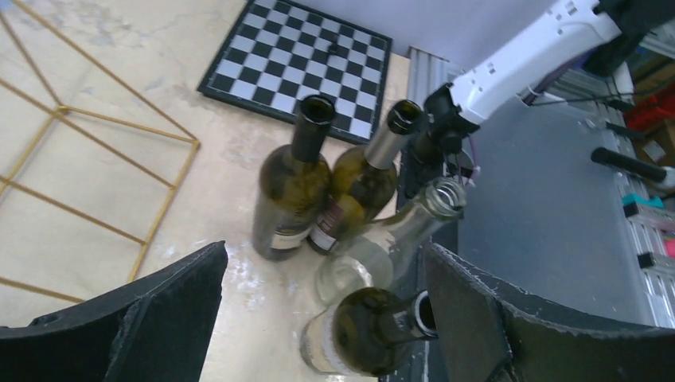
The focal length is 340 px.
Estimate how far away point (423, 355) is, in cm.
47.6
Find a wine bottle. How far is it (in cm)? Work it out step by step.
Position in the image: (294, 179)
Endpoints: (259, 173), (329, 182)
Size in the image = √((329 − 259)² + (182 − 173)²) = 71 px
Real size ≈ 6.8 cm
Distance from the camera = focal length × real size ÷ size in the image = 340 × 6.8 ÷ 71 = 32.6 cm
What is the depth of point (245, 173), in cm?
53.7
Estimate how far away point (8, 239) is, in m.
0.412
